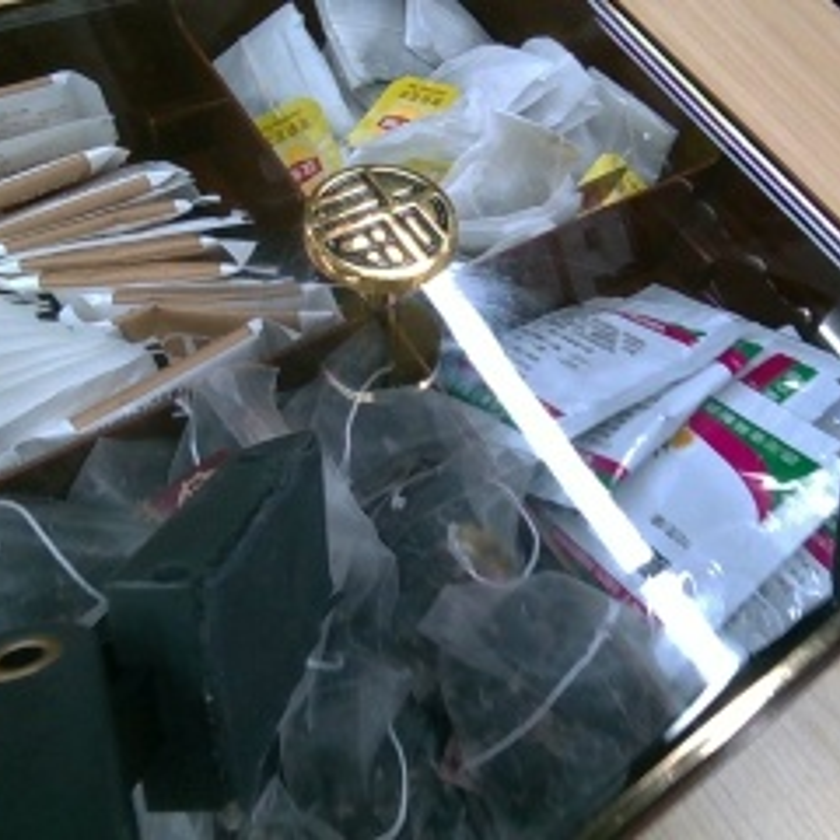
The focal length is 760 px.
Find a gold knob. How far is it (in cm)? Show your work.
Pixel: (379, 211)
Endpoints: (306, 232), (453, 232)
Apparent span = 453 - 306 = 147 px
True span ~ 3.1 cm
Depth = focal length * true span / apparent span = 760 * 3.1 / 147 = 16.0 cm
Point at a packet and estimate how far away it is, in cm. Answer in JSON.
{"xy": [607, 348], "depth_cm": 21.6}
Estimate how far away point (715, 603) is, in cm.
17.5
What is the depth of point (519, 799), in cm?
14.8
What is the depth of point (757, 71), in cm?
35.1
